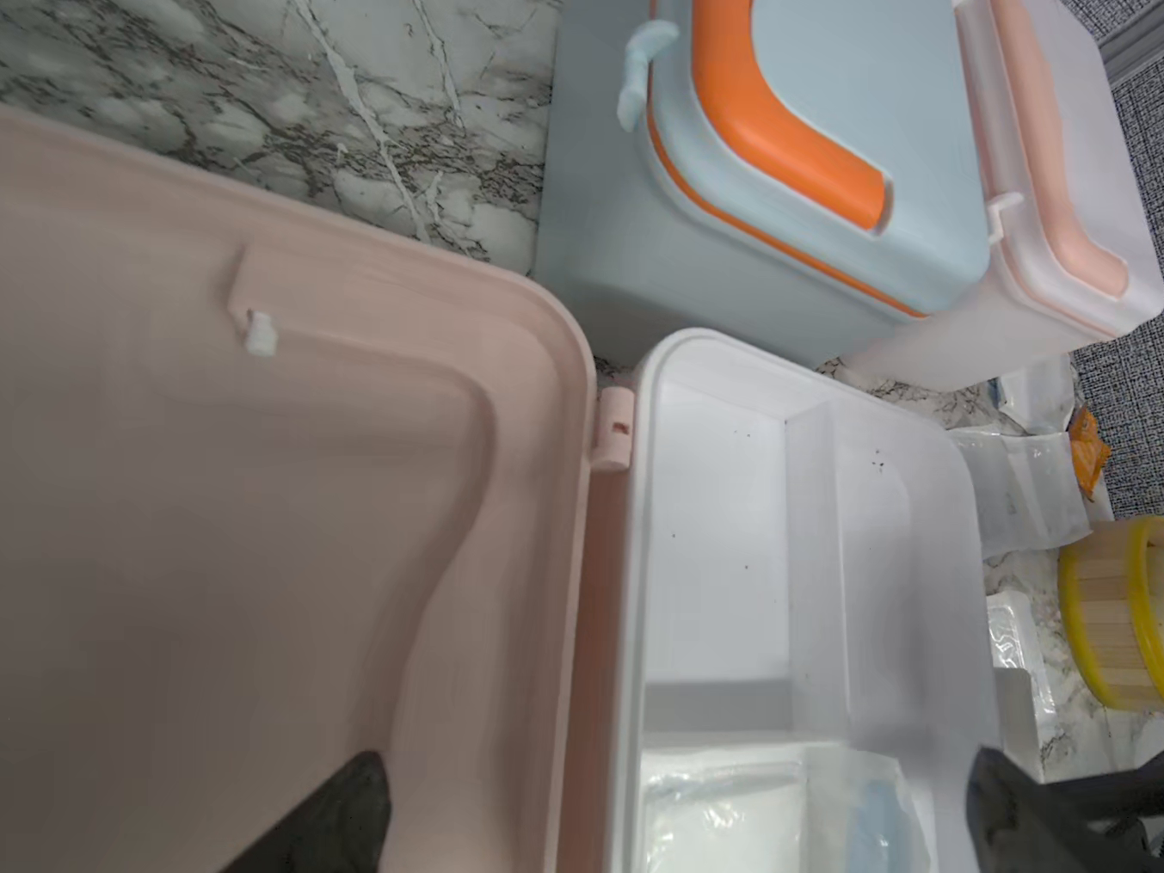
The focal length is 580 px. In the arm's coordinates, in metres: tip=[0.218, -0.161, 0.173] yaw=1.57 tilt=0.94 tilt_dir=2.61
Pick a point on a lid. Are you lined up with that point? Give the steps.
Lid: at (810, 124)
Spot straight below the gripper: (553, 741)
Error right in the image ≈ 0.060 m
Error up in the image ≈ 0.166 m
Image right, in the arm's axes = (cos(yaw), sin(yaw)) = (cos(1.57), sin(1.57)) = (0.001, 1.000)
Image up, in the arm's axes = (-sin(yaw), cos(yaw)) = (-1.000, 0.001)
Move = error right · image right + error up · image up = 0.060 · (0.001, 1.000) + 0.166 · (-1.000, 0.001) = (-0.166, 0.060) m
Target = tip + move = (0.218, -0.161) + (-0.166, 0.060) = (0.052, -0.101) m
Length of the move = √((-0.166)² + 0.060²) = 0.177 m
Lined up (within 0.02 m)? 0.177 ≥ 0.02, so no
